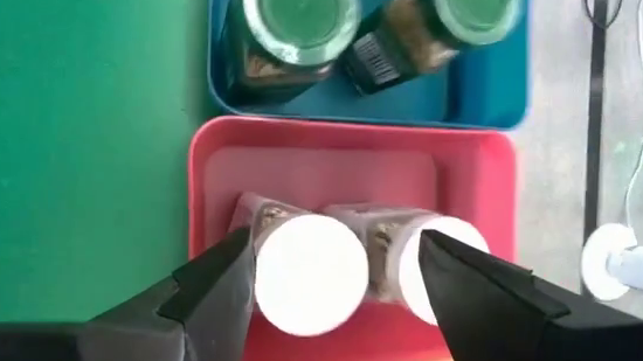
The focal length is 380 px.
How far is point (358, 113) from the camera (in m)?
0.262
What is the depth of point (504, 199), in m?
0.225
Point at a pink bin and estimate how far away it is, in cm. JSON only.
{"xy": [315, 165], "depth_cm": 25.1}
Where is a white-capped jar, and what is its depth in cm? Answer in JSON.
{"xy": [312, 259], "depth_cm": 14.2}
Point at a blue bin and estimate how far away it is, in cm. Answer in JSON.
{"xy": [470, 96], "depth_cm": 26.1}
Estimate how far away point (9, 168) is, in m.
0.202
